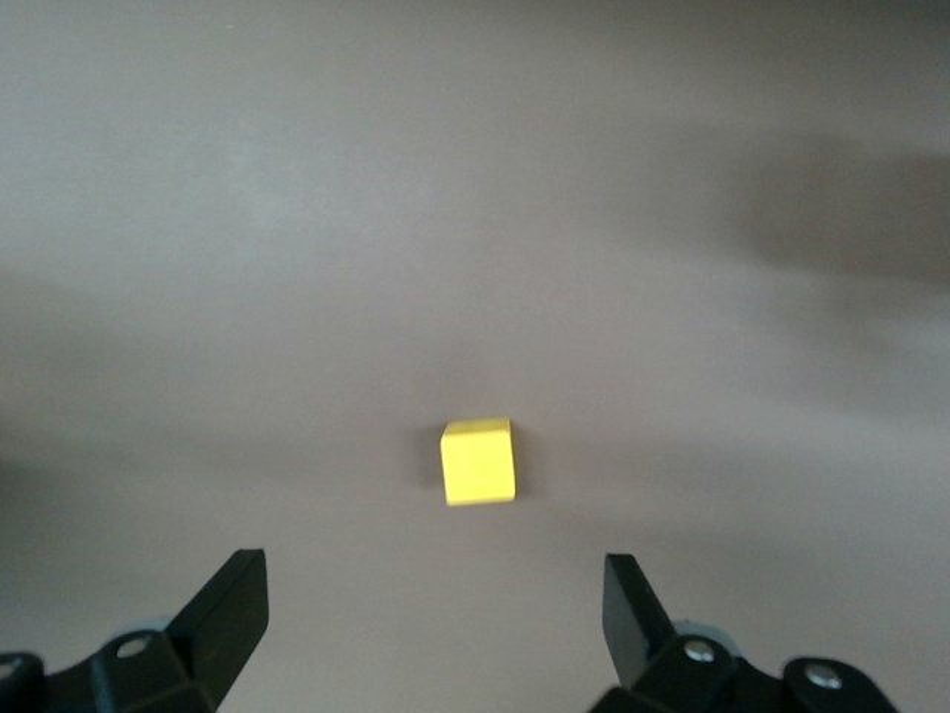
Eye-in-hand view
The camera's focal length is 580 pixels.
(1) How far does the block near column 477, row 446 lie from the point of view of this shot? Tell me briefly.
Solution: The camera is 40.9 cm from the block near column 477, row 446.
(2) Relative to the gripper, how far over to the left or right is the block near column 477, row 446? Tell me briefly.
Solution: 1.2 cm right to line up with the block near column 477, row 446.
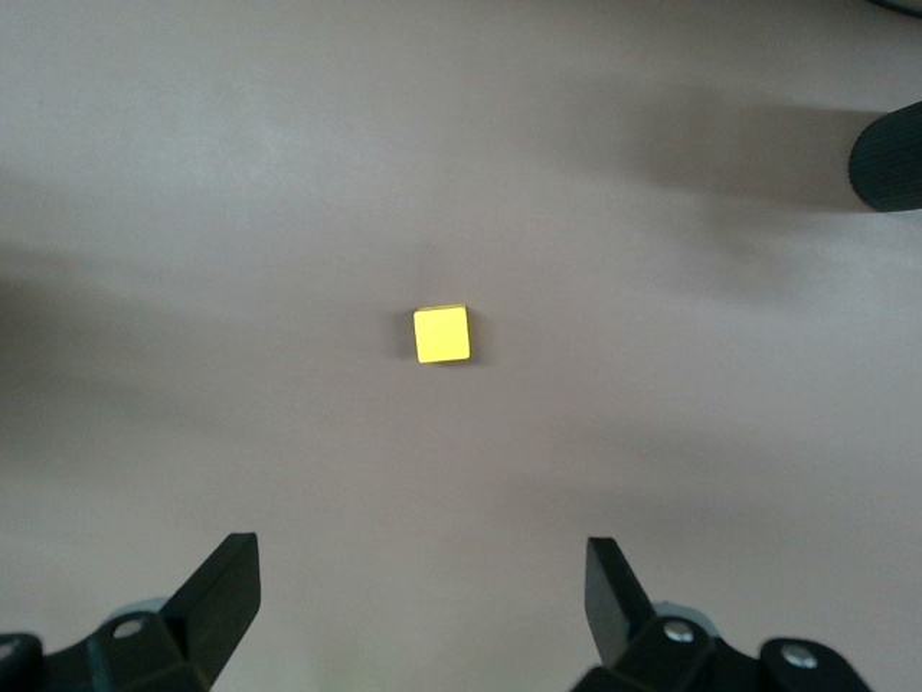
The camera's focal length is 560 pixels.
(3) How far does the block near column 442, row 339 lie from the point of view of this shot? Tell me briefly.
Solution: The camera is 53.6 cm from the block near column 442, row 339.
